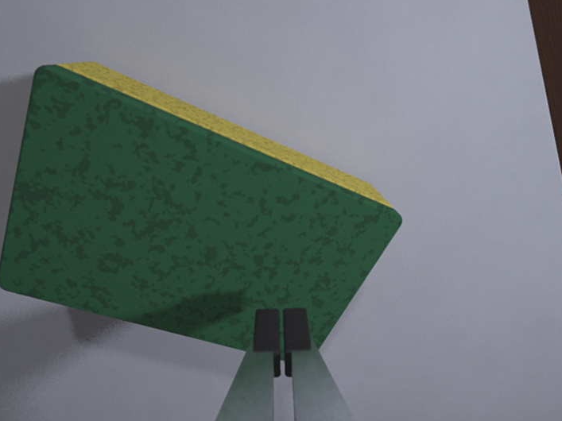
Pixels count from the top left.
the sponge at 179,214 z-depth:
4.1 in
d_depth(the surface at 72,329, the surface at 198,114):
1.8 in
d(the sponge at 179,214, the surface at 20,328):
4.4 in
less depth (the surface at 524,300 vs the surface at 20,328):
the surface at 20,328
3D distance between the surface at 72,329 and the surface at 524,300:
8.8 in
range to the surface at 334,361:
7.3 in
